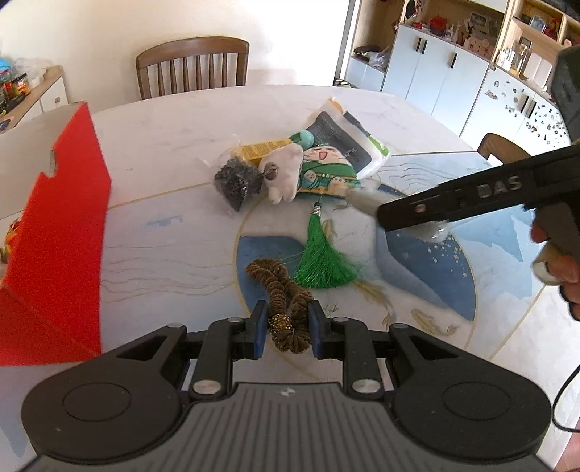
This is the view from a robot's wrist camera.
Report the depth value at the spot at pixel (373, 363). Approx. 70 millimeters
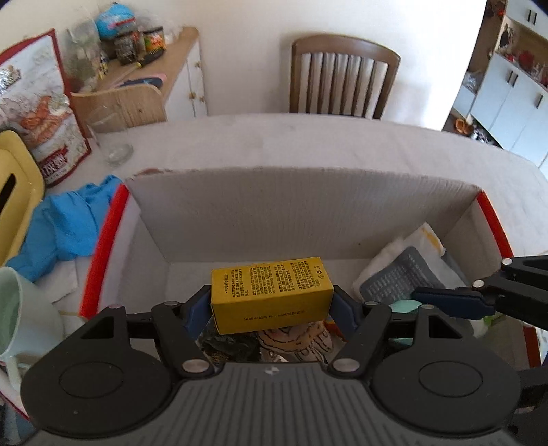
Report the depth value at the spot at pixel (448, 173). Approx. 340 millimeters
